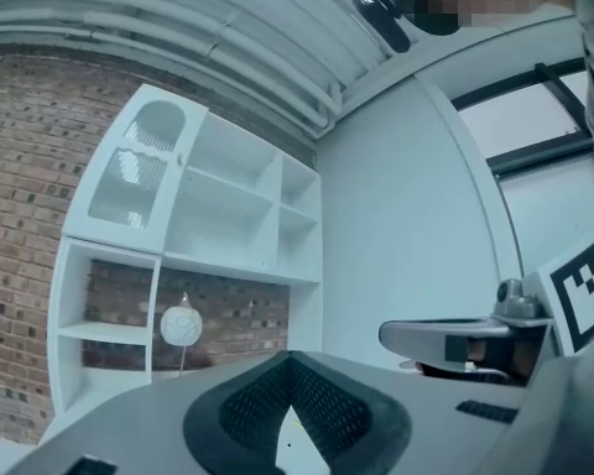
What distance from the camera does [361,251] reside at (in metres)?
1.05

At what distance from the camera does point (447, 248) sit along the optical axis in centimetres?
73.6

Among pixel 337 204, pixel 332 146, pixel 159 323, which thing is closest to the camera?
pixel 159 323

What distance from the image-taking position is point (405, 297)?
0.80 meters

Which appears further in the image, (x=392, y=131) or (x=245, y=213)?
(x=392, y=131)

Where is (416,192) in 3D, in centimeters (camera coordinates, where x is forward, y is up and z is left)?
(91.4, 25.1, -63.8)

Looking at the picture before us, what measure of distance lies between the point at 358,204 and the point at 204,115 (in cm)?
96.2

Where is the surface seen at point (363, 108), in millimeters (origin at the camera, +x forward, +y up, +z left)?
(1372, 1076, -551)

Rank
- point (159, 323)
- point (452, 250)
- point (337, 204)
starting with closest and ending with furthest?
point (159, 323) → point (452, 250) → point (337, 204)

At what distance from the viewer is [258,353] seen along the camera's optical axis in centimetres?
86.7

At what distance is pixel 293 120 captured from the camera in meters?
1.37

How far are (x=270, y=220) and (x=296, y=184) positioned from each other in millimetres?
440

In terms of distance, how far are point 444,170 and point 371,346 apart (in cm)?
96.7

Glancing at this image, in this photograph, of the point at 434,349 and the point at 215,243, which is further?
the point at 215,243

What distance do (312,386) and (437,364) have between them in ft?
0.33

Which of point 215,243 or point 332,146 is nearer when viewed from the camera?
point 215,243

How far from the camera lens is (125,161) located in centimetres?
43.2

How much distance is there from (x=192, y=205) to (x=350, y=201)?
3.099 ft

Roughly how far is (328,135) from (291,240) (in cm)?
110.9

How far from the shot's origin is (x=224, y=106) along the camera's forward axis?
1.14m

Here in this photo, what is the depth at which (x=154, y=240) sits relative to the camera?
1.461 feet

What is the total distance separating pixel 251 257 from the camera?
2.780 ft

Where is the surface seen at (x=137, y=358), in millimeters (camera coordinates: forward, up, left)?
(508, -474, 639)
